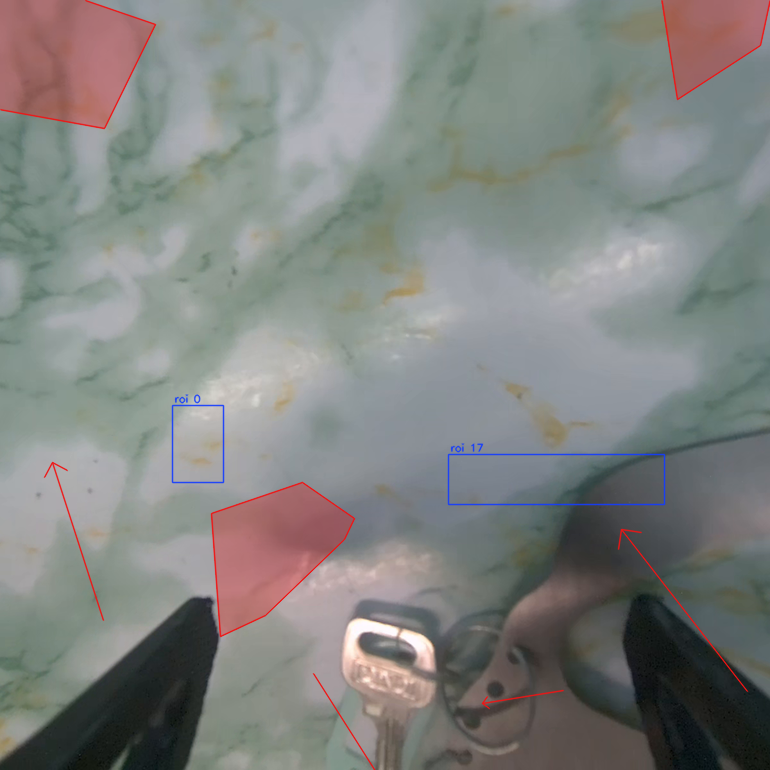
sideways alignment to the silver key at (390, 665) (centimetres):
left by 0.7
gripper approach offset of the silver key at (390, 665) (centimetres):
0.5
